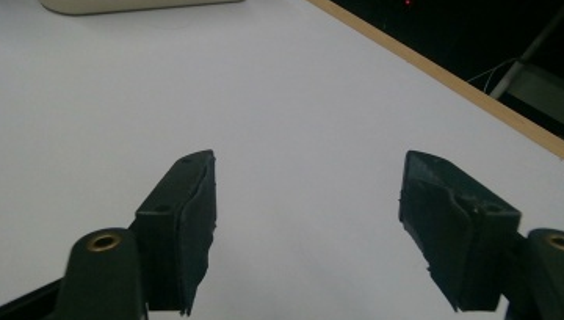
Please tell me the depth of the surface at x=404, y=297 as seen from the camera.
approximately 20.2 cm
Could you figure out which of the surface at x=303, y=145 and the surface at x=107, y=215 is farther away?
the surface at x=303, y=145
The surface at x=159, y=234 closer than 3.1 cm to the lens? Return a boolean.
false
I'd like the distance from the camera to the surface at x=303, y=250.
approximately 20.8 cm
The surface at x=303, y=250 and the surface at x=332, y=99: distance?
approximately 17.4 cm
